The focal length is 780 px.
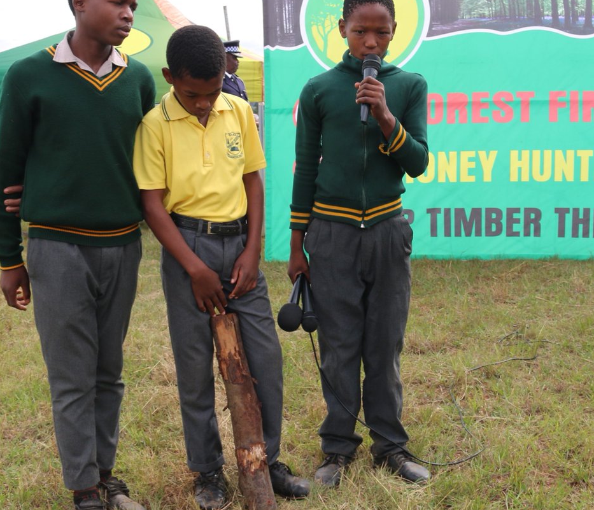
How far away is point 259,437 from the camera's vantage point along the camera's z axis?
299cm

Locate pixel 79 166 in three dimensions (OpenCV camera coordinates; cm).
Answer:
(-74, -30, 266)

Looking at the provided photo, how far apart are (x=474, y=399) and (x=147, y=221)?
2100 mm

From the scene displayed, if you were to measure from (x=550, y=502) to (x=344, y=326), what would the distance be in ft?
3.48

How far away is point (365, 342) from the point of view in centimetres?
325

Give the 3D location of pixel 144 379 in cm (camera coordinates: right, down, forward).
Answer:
(-90, 73, 456)

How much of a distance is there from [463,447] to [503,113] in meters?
4.28

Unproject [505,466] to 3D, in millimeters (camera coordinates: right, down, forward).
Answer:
(902, 916, 3332)

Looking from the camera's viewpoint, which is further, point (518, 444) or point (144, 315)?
point (144, 315)

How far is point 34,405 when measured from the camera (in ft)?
13.8

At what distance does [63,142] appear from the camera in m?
2.65

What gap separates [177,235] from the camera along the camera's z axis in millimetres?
2810

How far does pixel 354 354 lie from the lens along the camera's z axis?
3.25m

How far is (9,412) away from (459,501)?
2440mm

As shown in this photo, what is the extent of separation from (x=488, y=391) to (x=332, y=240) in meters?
1.66

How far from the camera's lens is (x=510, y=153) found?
709 centimetres

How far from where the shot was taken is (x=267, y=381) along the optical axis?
304 centimetres

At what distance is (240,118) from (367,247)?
0.71 metres

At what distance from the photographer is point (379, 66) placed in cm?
291

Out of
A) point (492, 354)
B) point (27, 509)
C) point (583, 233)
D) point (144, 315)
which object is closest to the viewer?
point (27, 509)

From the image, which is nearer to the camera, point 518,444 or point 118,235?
point 118,235

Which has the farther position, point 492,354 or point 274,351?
point 492,354

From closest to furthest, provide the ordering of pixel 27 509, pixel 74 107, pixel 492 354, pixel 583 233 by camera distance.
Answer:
pixel 74 107 → pixel 27 509 → pixel 492 354 → pixel 583 233
